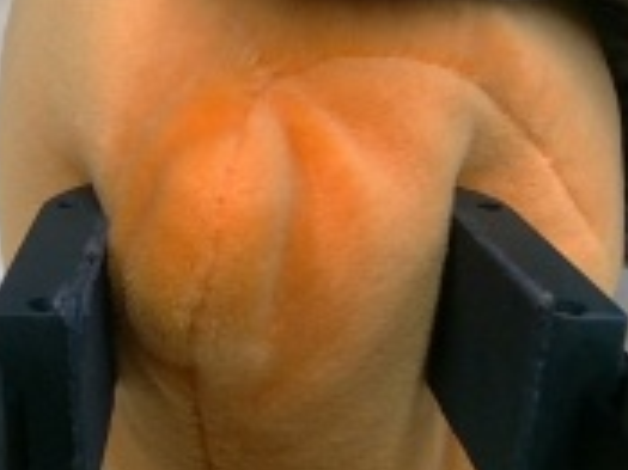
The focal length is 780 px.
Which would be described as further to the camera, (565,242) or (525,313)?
(565,242)

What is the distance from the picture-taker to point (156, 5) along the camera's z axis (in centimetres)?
8.3

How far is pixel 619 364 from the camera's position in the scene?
0.247 ft

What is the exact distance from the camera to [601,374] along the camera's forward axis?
75 mm

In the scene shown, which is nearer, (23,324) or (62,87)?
(23,324)

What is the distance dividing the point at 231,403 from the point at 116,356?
0.015 metres

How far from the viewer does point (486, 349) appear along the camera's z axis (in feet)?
0.274

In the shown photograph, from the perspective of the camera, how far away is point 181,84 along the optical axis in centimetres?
8.2

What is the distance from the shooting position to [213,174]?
3.08 inches

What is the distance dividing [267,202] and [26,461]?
34 mm

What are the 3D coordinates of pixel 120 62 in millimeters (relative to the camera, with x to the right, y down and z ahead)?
(-22, -19, 84)

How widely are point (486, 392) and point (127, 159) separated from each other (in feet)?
0.147

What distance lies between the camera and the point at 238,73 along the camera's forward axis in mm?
82

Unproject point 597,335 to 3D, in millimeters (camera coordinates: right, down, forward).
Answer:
(25, 9, 74)

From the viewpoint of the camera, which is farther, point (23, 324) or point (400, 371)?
point (400, 371)

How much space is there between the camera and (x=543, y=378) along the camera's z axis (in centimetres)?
7.5

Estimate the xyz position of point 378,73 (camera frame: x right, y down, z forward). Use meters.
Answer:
(0.007, -0.017, 0.083)

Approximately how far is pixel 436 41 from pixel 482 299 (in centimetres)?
2.8

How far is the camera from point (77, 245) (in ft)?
0.263

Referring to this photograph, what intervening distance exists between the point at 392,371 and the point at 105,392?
3.2 cm

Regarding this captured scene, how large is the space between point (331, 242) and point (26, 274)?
0.101 feet
